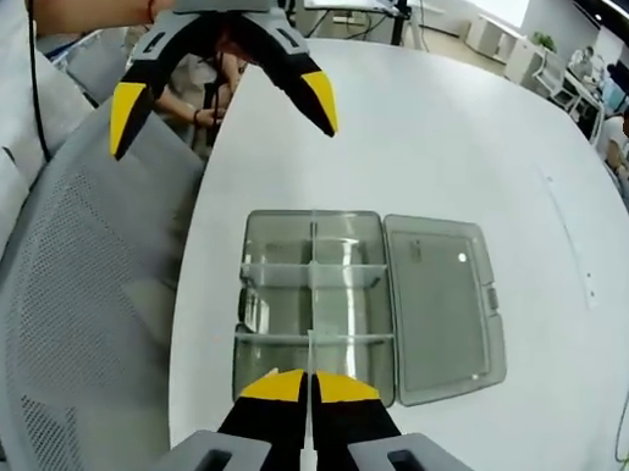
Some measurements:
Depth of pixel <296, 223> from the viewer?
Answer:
I'd estimate 0.231 m.
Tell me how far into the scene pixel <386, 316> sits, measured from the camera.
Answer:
Around 0.191 m.
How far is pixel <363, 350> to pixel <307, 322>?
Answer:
About 0.056 m, straight-line.
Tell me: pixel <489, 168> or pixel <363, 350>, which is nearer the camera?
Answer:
That would be pixel <363, 350>.
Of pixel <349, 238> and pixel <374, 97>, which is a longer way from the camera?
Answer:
Farther: pixel <374, 97>
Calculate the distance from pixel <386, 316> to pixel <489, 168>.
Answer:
Around 0.305 m, point to point.
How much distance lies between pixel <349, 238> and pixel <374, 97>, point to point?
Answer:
Best guess: 0.299 m.
